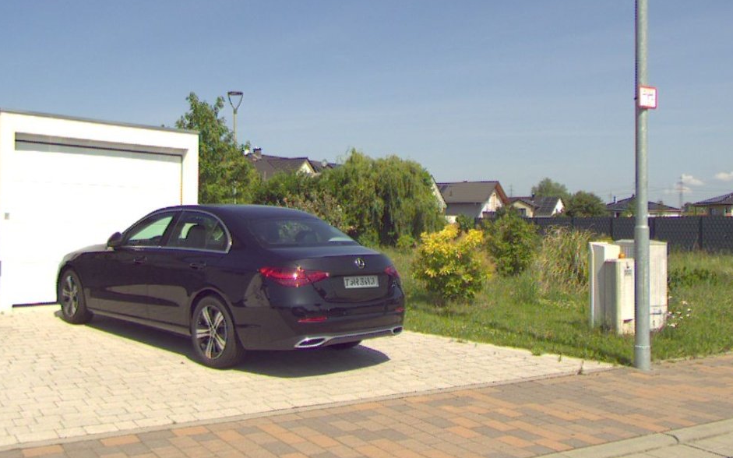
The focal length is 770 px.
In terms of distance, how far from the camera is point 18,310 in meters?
9.08

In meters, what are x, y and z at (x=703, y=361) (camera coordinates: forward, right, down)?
(7.81, 3.21, 1.21)

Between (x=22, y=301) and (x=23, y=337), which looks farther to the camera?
(x=22, y=301)

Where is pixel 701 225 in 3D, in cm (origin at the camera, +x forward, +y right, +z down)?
(4335, 1781, -21)

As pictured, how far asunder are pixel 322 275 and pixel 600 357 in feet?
9.78

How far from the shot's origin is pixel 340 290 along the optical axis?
672 centimetres

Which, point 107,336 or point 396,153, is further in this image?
point 396,153

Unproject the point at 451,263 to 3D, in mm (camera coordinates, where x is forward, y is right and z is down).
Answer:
(11846, 1244, 495)

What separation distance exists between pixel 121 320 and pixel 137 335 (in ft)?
3.34

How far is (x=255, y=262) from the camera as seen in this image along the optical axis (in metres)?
6.58

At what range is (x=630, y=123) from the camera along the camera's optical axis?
765cm

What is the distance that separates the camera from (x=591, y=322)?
9474mm

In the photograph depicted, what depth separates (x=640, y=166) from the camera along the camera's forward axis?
25.2 ft

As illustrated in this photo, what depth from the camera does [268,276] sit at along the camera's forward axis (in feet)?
22.2

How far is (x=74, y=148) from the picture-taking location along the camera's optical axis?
1042 centimetres

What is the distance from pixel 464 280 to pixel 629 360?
465 centimetres

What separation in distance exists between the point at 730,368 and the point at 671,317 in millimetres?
2545

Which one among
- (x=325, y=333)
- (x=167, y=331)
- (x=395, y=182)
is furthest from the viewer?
(x=395, y=182)

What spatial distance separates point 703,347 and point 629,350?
1.31m

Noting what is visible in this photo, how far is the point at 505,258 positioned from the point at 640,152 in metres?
11.6

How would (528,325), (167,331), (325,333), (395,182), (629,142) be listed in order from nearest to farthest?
(325,333) < (629,142) < (167,331) < (528,325) < (395,182)

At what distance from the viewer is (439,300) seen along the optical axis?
11.8m
